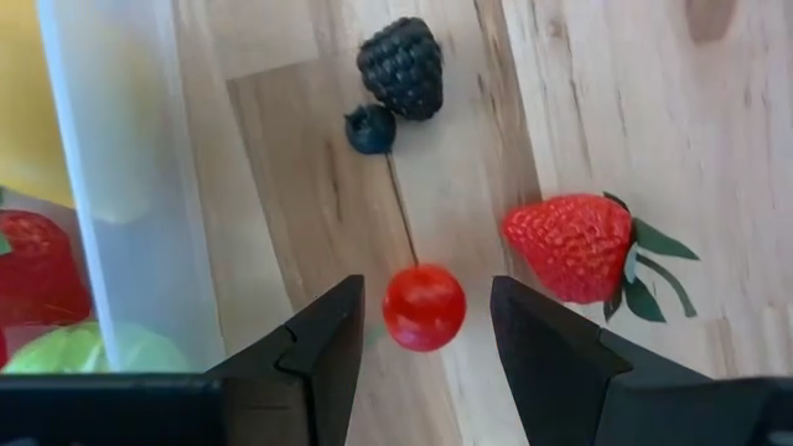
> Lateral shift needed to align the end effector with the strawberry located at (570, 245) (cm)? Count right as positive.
+3.5
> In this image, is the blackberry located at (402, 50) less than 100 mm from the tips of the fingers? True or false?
true
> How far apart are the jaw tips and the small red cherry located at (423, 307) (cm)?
0.5
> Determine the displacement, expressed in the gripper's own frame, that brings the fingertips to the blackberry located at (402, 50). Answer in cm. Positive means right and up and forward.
(-1.0, +6.3, +1.4)
